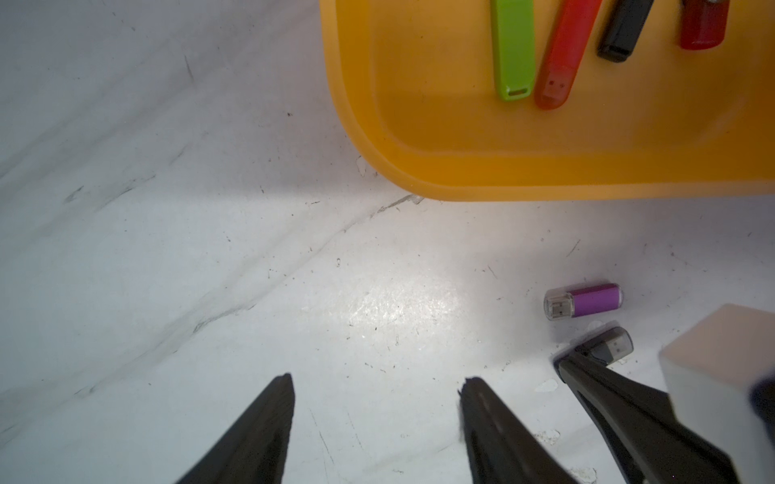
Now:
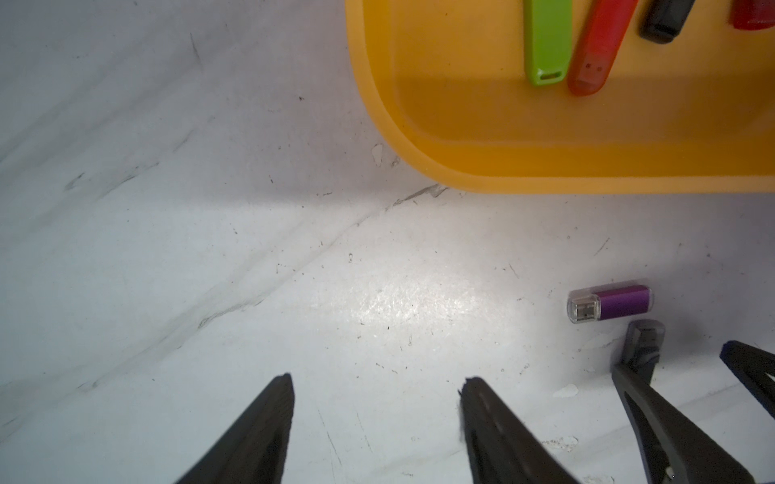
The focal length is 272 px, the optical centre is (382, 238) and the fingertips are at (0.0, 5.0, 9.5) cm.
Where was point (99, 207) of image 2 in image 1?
[98, 218]
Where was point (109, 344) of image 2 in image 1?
[107, 350]
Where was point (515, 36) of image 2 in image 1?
[485, 56]
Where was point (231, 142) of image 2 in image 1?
[224, 155]
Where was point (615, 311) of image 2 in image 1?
[587, 309]
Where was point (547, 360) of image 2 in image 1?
[527, 356]
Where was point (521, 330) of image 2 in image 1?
[502, 328]
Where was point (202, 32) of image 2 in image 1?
[196, 54]
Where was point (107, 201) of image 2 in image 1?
[105, 212]
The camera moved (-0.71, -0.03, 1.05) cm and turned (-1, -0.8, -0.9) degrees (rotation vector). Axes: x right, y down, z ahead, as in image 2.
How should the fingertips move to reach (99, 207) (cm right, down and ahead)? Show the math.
Same point in image 1: (98, 218)
Lens distortion: small
With the camera's turn undone = (98, 218) rotated by (1, 0.8, 0.9) degrees = (106, 209)
Disparity in x = 106 - 99 = 7 px, too small to triangulate
Estimated depth ≈ 16.6 cm
Right of the camera = (x - centre x) × depth / focal length = (99 - 382) × 16.6 / 272 = -17.3 cm
Down from the camera = (y - centre y) × depth / focal length = (207 - 238) × 16.6 / 272 = -1.9 cm
Offset = (right, down, depth) - fingertips = (-17.3, -1.9, 16.6) - (0.0, 5.0, 9.5) = (-17.3, -6.9, 7.1) cm
Between the fingers? no
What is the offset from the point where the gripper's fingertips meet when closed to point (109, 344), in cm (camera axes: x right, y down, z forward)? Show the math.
Same point in image 1: (107, 350)
Lens distortion: small
With the camera's turn undone = (107, 350) rotated by (1, 0.8, 0.9) degrees = (115, 339)
Disparity in x = 115 - 109 = 6 px, too small to triangulate
Estimated depth ≈ 19.0 cm
Right of the camera ≈ -19.1 cm
Down from the camera ≈ 6.9 cm
Offset = (right, down, depth) - fingertips = (-19.1, 6.9, 19.0) - (0.0, 5.0, 9.5) = (-19.1, 1.9, 9.5) cm
Between the fingers? no
